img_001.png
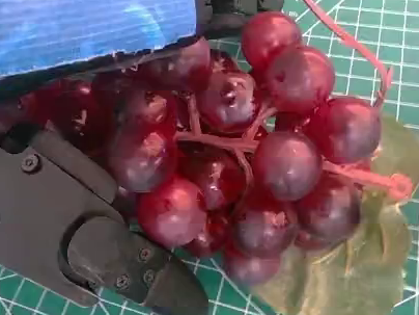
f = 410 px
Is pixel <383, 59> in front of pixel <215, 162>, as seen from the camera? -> no
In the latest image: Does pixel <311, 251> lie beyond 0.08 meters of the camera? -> yes
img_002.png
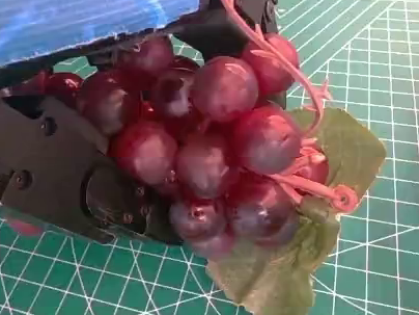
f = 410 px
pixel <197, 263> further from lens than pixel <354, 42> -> no
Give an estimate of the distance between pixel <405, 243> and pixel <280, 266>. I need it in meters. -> 0.049 meters
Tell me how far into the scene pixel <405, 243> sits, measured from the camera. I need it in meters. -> 0.138 meters
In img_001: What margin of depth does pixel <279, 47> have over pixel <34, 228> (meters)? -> 0.026 meters
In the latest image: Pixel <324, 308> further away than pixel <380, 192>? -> no
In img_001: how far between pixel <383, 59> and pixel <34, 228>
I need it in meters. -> 0.143 meters
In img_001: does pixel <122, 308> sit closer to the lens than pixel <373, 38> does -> yes
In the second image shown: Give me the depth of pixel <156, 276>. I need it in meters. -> 0.137 meters
